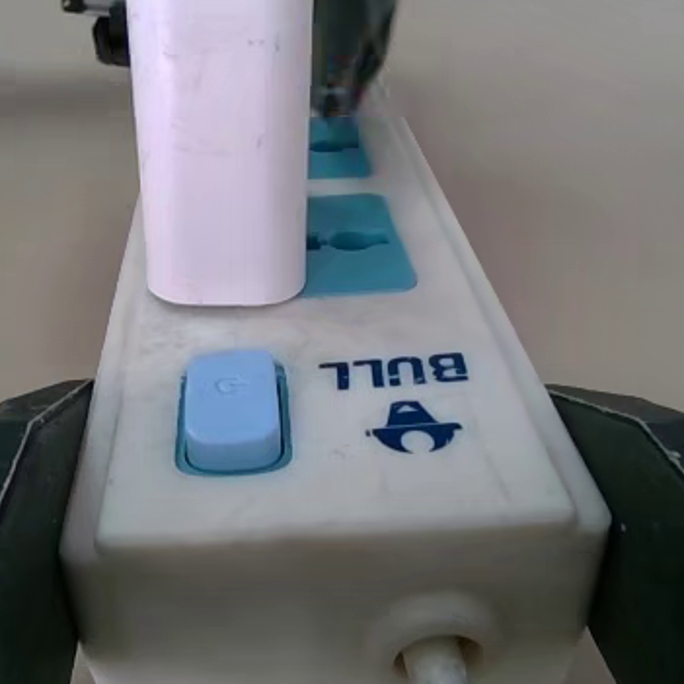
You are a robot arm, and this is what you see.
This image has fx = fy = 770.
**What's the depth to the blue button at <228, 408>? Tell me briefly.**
The blue button at <228, 408> sits 8.4 centimetres from the camera.

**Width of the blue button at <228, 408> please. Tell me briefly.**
The breadth of the blue button at <228, 408> is about 1.0 centimetres.

